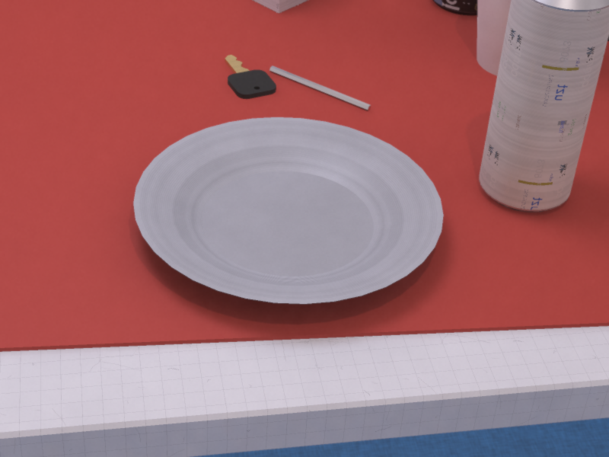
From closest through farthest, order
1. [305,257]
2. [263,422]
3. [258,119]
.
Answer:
1. [263,422]
2. [305,257]
3. [258,119]

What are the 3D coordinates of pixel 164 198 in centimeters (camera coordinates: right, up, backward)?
(-7.6, 1.6, -64.2)

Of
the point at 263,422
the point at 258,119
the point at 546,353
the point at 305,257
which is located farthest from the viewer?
the point at 258,119

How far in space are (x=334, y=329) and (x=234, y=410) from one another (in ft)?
0.237

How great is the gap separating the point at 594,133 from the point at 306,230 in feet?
0.709

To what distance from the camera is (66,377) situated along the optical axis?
554mm

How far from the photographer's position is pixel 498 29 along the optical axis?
2.525 feet

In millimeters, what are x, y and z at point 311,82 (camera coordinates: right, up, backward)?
(5, 94, -765)

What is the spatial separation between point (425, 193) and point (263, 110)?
13.9 centimetres

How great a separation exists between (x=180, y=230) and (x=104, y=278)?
0.048m

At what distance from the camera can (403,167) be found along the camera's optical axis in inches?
26.54

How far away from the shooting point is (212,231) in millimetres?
637

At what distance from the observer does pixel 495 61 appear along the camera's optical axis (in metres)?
0.787

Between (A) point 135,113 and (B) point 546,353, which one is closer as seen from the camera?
(B) point 546,353

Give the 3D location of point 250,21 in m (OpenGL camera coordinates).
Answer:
(-0.038, 0.145, -0.833)

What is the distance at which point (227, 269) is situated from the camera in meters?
0.603

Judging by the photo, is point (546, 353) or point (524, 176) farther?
point (524, 176)

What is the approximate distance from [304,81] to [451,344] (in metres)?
0.247

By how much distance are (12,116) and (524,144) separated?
0.307 m

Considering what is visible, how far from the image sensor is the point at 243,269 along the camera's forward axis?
2.004 ft

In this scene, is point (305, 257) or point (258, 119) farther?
point (258, 119)

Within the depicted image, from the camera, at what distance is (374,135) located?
2.385ft

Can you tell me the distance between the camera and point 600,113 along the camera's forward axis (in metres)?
0.764
